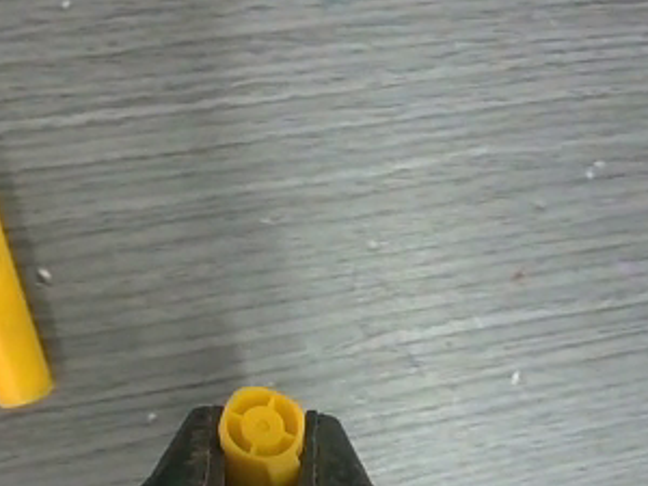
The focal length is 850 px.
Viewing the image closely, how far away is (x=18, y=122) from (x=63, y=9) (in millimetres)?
22

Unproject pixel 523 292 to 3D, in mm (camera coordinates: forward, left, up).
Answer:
(187, -43, -11)

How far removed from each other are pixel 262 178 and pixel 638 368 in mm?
98

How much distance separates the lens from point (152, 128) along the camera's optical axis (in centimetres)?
16.3

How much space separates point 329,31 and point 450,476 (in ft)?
0.32

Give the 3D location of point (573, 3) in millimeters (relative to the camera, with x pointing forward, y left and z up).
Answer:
(183, -51, 49)

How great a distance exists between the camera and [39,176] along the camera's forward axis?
158 mm

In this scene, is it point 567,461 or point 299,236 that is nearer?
point 299,236

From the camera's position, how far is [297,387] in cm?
17.5

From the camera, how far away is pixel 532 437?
19.0 cm

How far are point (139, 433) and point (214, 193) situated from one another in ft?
0.17

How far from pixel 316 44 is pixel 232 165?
0.03 metres

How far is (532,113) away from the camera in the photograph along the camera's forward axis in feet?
0.60

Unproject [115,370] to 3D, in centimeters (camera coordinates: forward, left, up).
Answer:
(16.4, 4.1, -2.5)

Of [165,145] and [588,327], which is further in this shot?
[588,327]

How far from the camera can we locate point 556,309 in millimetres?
189

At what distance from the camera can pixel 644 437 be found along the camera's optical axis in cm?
19.8

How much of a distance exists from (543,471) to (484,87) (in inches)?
3.40

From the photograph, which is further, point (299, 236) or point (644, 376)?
point (644, 376)

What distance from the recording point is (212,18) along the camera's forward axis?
16.4 centimetres

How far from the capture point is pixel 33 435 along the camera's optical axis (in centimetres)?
16.1
